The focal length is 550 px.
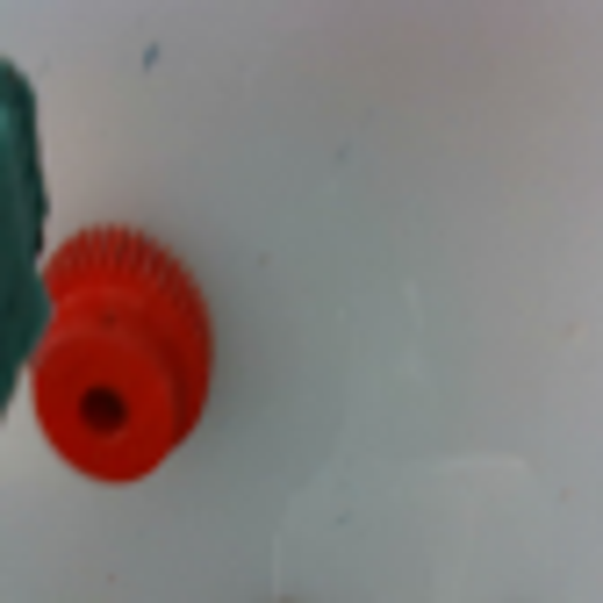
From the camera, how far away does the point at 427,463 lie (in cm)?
33.2

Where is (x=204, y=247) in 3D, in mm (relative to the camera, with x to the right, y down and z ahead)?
(-54, -30, 293)

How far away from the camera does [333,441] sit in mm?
334

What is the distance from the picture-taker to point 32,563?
37.0 centimetres

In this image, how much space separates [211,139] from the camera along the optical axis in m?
0.272

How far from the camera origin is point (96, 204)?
28.9 cm

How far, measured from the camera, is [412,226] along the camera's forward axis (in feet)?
0.924

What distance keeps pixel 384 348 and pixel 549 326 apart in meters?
0.101

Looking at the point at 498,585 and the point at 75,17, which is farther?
the point at 498,585

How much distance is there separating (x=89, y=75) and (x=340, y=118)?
13.5 centimetres

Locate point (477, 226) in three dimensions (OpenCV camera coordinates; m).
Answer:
(0.092, -0.041, 0.281)

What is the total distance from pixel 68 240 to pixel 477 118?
23.2 cm

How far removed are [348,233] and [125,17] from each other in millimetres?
161

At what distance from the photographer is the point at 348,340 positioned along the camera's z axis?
30.8 cm

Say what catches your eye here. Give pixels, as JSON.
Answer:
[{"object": "red gear", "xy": [118, 348]}]

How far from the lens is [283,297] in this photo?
30.1 centimetres
